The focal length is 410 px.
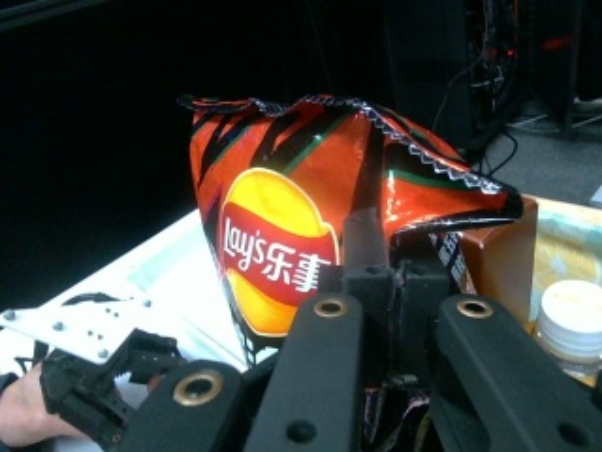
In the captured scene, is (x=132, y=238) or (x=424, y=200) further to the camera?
(x=132, y=238)

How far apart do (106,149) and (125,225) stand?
0.768ft

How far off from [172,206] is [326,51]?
2.631 ft

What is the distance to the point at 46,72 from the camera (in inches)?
42.87

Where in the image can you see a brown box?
(505, 258)

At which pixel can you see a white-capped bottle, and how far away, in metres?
(578, 315), 0.159 metres

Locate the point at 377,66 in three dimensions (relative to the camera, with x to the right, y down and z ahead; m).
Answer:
(0.293, -0.607, 1.537)

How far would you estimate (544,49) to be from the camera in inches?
64.01

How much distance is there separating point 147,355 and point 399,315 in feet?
1.110

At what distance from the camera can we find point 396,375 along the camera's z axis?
8.4cm

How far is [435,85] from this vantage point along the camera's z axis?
1.565 m

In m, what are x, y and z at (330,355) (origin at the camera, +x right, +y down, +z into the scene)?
(0.005, 0.020, 0.062)

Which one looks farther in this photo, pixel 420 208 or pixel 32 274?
pixel 32 274

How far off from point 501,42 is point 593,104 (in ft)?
1.702

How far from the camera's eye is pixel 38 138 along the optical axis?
1122 millimetres

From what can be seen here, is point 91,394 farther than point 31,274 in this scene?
No

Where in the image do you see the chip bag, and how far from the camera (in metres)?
(288, 206), 0.136 metres

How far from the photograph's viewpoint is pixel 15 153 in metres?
1.105

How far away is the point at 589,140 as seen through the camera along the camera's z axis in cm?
162.7

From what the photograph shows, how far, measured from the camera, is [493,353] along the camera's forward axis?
2.38 inches
